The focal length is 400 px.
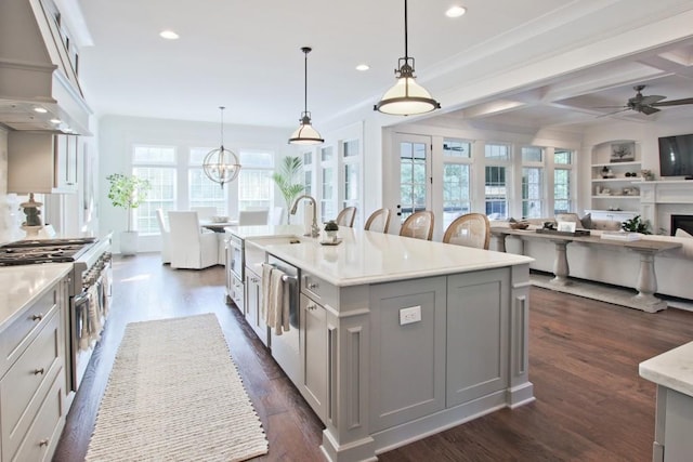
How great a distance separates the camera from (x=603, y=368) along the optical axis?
114 inches

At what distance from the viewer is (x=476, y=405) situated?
90.0 inches

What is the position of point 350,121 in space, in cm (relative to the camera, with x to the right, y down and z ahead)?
(7, -210, 760)

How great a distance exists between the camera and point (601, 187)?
9633 mm

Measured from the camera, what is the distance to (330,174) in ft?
28.6

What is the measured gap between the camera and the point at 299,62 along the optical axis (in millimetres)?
4941

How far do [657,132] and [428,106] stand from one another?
795 cm

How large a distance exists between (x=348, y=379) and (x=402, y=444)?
0.51 meters

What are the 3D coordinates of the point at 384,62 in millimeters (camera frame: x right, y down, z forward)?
(480, -2111, 4949)

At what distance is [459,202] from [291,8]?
208 inches

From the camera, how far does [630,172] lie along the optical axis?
356 inches

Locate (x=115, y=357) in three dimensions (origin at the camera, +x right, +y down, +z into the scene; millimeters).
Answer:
(-1831, 1003, 3137)

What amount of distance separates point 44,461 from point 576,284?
5797 millimetres

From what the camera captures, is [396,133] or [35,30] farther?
[396,133]

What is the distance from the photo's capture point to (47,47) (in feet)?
7.11

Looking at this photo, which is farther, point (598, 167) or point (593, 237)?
point (598, 167)

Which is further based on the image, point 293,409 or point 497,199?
point 497,199

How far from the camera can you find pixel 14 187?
2971 mm

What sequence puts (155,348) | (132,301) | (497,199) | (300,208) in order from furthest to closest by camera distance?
1. (300,208)
2. (497,199)
3. (132,301)
4. (155,348)

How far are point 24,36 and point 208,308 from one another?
10.0 ft

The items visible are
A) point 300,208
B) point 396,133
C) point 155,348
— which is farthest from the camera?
point 300,208

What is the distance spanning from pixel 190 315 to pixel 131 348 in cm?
95

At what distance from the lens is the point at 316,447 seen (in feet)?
6.65
